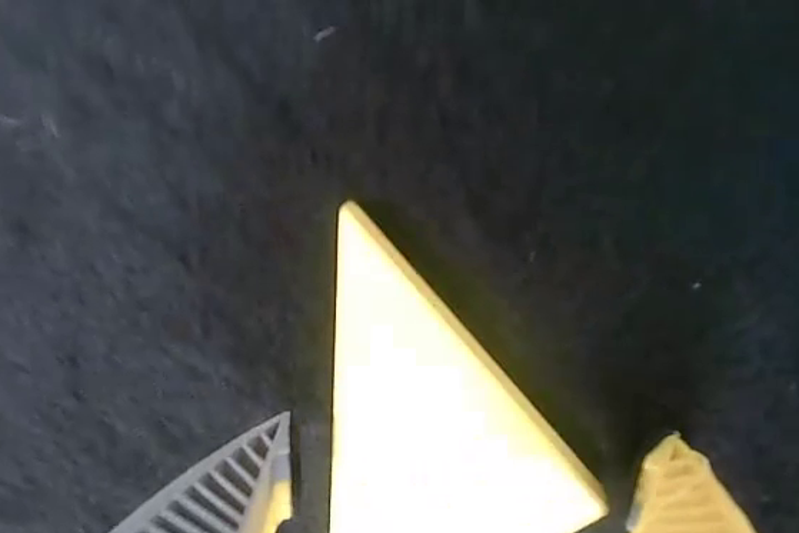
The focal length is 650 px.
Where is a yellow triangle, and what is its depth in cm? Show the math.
Location: (419, 457)
Edge pixels: (332, 434), (562, 440)
Span in pixels = √((562 - 332)² + (440 - 434)²) = 230 px
Real span ≈ 3.9 cm
Depth = focal length × real span / span in pixels = 650 × 3.9 / 230 = 11.0 cm
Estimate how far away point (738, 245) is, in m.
0.097
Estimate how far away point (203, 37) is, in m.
0.101
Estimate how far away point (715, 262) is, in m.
0.098
